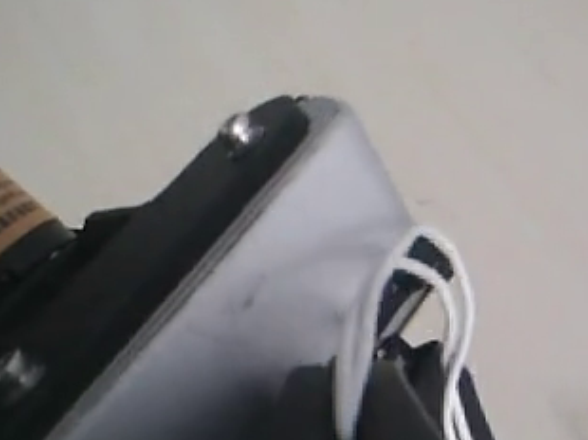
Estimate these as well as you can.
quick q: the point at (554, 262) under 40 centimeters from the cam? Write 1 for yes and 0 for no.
0
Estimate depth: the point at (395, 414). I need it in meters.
0.101
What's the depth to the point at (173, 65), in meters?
0.700
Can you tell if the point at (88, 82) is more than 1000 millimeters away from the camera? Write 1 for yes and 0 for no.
0
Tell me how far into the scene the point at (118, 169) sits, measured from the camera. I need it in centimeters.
65.5
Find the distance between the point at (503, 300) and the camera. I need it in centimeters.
56.3
